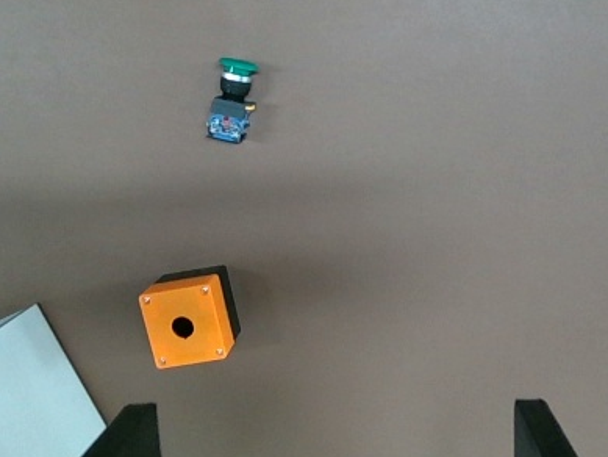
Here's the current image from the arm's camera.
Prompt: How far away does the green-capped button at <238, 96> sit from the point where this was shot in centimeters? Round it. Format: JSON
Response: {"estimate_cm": 59}

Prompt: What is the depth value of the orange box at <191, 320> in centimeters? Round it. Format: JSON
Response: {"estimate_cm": 61}

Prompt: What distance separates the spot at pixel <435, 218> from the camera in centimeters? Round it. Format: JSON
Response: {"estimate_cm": 61}

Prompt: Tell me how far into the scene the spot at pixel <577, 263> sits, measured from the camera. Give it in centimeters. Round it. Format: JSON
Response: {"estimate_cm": 61}

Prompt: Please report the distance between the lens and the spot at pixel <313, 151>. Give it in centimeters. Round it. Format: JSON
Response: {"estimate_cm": 62}

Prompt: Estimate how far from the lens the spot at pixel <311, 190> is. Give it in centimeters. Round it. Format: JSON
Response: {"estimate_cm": 63}

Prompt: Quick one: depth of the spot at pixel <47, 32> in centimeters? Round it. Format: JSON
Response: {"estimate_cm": 62}

